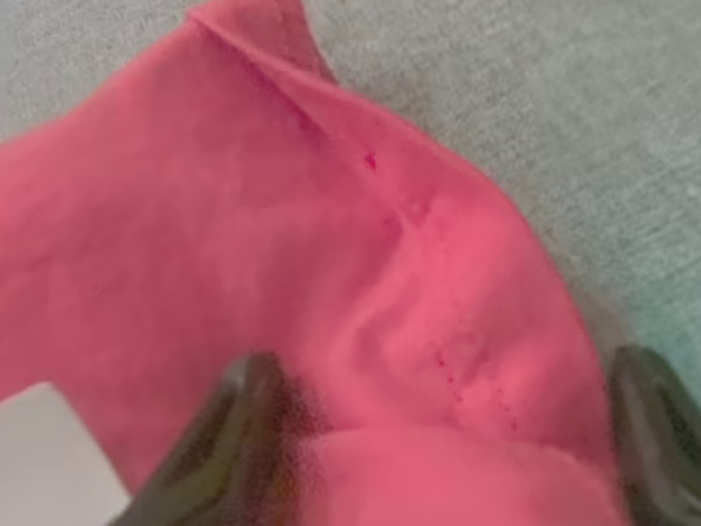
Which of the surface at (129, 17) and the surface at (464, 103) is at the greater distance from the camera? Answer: surface at (129, 17)
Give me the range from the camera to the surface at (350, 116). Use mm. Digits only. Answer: 113
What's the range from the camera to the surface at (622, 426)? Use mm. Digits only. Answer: 87
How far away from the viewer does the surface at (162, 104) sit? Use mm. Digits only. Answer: 120
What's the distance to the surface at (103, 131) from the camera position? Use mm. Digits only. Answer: 119
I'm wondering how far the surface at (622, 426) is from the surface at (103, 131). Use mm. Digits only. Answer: 81
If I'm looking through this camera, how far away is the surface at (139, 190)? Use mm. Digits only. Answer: 115
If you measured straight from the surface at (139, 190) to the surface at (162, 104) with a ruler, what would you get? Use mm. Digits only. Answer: 14
